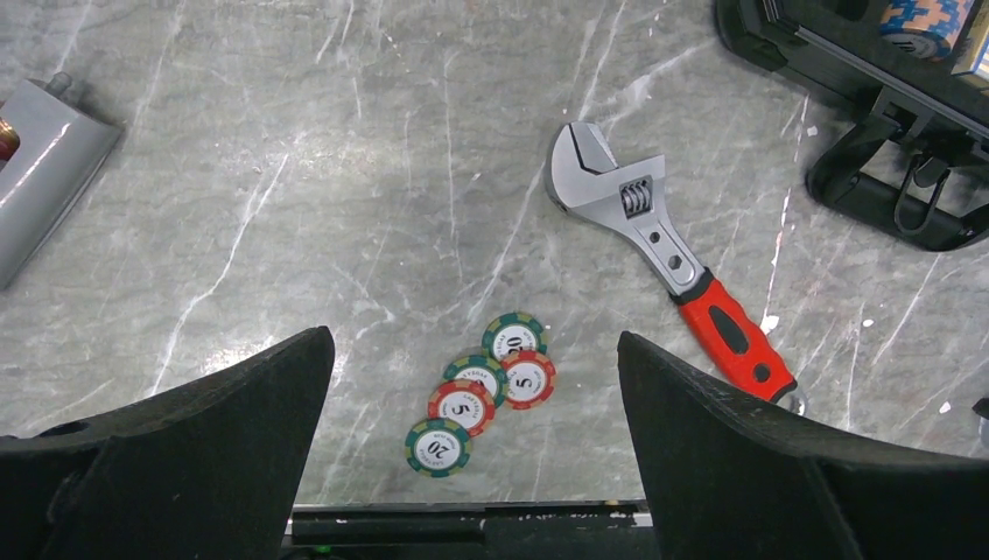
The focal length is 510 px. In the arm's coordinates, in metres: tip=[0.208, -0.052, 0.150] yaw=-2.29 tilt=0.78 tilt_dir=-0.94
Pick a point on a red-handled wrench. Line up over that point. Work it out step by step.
Red-handled wrench: at (605, 193)
Where the gripper would land: (430, 280)
Error right in the image ≈ 0.096 m
Error up in the image ≈ 0.050 m
Image right, in the arm's axes = (cos(yaw), sin(yaw)) = (cos(-2.29), sin(-2.29)) = (-0.659, -0.752)
Image up, in the arm's axes = (-sin(yaw), cos(yaw)) = (0.752, -0.659)
Move = error right · image right + error up · image up = 0.096 · (-0.659, -0.752) + 0.050 · (0.752, -0.659) = (-0.026, -0.105) m
Target = tip + move = (0.208, -0.052) + (-0.026, -0.105) = (0.182, -0.157) m
Distance to move = √((-0.026)² + (-0.105)²) = 0.108 m
Lined up before the move (within 0.02 m)? 0.108 ≥ 0.02, so no
